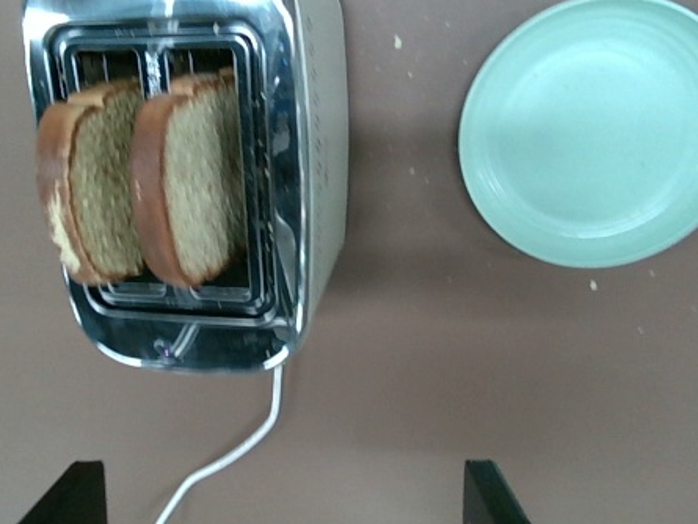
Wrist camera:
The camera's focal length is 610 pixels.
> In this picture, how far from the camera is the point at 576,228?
48.6 cm
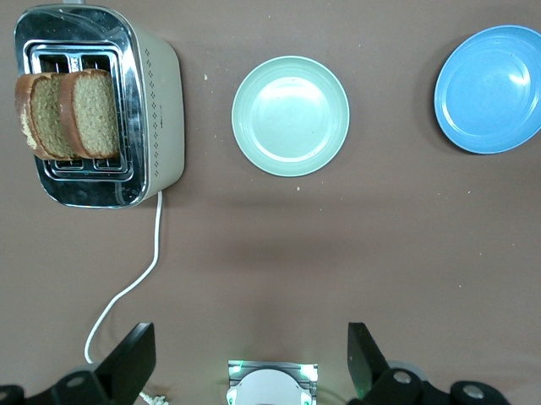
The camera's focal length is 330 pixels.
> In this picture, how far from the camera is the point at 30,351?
73.3 cm
